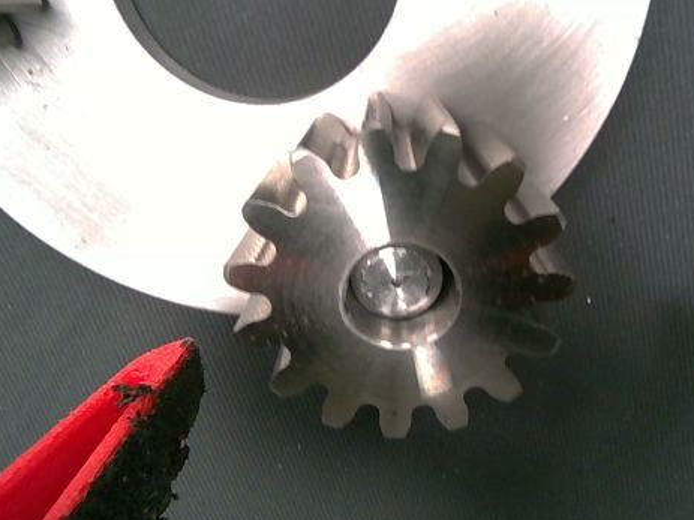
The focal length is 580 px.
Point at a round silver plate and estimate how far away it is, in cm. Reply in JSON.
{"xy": [102, 147], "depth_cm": 10.6}
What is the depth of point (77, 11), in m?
0.098
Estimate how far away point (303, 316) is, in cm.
8.5
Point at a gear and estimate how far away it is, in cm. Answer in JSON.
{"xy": [396, 258], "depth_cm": 8.9}
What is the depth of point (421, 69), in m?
0.103
